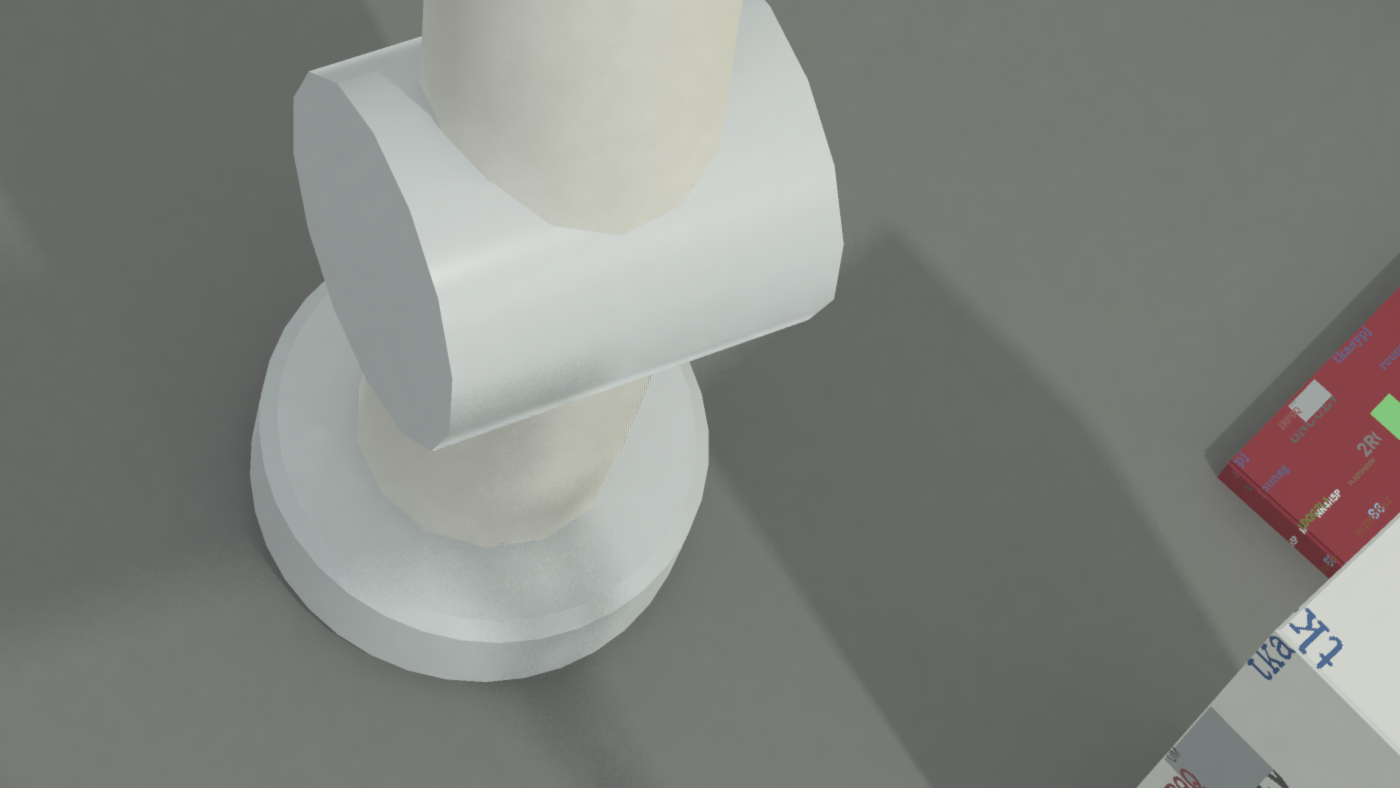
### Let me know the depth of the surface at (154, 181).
approx. 1011 mm

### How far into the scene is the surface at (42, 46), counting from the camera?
approx. 1021 mm

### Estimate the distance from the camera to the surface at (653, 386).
approx. 974 mm

